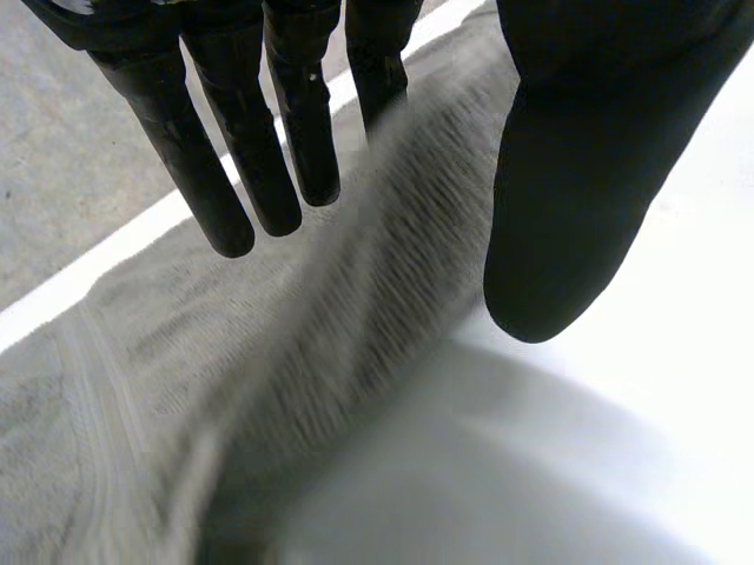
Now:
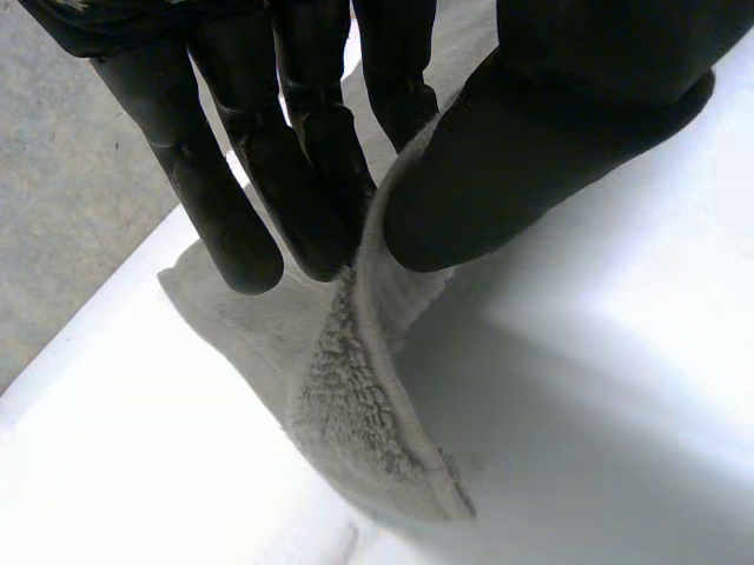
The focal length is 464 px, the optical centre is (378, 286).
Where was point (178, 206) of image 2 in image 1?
[70, 265]
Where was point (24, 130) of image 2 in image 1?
out of view
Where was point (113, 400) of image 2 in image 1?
out of view
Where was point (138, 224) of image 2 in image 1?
[18, 279]
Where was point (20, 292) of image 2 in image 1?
out of view
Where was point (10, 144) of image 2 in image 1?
out of view
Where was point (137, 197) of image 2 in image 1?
[22, 250]
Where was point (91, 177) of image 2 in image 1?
out of view
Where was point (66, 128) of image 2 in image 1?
out of view
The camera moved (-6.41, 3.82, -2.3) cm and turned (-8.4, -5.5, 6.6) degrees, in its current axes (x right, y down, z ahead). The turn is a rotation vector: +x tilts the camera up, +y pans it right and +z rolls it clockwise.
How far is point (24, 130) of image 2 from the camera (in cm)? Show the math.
Match in image 1: out of view, so can't triangulate
Depth by eye ≈ 52.5 cm
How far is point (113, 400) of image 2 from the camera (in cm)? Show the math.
Match in image 1: out of view, so can't triangulate
Depth by eye ≈ 34.6 cm
